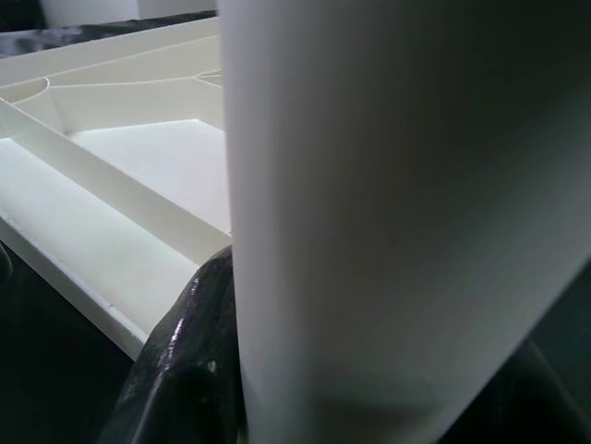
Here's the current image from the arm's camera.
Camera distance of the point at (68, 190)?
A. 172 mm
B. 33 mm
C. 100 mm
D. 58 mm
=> A
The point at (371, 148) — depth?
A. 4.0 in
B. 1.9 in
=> B
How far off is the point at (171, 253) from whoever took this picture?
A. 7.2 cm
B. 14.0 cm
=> B
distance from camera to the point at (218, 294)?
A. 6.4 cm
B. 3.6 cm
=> A
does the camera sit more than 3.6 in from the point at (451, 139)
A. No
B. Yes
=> A
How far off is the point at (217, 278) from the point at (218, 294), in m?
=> 0.004 m
